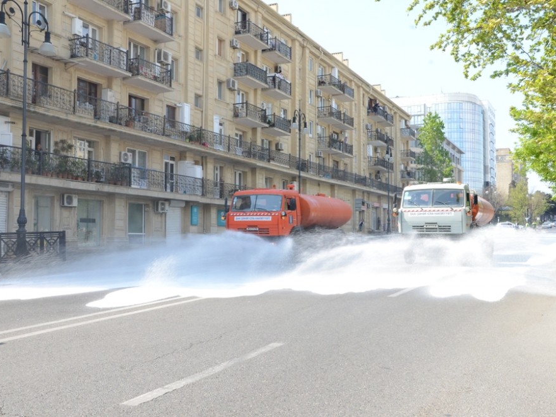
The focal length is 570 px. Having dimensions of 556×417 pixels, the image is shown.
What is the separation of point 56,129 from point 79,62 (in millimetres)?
3036

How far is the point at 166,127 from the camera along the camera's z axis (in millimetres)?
30311

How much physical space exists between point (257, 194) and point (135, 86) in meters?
13.3

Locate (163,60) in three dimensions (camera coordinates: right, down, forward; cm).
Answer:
(-599, -776, 2991)

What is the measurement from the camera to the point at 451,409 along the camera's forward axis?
4095 mm

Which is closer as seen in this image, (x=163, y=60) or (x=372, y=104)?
(x=163, y=60)

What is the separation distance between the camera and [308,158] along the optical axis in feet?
153

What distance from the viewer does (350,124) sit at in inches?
2080

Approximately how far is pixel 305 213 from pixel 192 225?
44.7 feet

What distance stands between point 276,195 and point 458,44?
7.74 m

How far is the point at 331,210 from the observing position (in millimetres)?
22502

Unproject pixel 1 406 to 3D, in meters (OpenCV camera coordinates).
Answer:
(-1.97, 1.41, 4.08)

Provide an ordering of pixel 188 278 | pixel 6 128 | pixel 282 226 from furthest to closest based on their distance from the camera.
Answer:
pixel 6 128
pixel 282 226
pixel 188 278

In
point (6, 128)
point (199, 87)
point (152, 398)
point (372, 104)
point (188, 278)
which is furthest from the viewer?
point (372, 104)

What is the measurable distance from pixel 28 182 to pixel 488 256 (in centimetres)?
1694

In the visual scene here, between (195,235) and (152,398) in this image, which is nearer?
(152,398)

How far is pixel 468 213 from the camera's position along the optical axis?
58.6 ft

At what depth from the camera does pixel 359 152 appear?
2276 inches

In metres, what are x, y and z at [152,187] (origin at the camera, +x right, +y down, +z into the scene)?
(-6.30, -1.06, 28.74)

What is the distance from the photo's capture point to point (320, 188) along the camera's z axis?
159ft

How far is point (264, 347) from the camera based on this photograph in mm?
6030

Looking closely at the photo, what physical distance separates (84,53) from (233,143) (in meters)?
12.4

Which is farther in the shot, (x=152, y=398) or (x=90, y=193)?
(x=90, y=193)
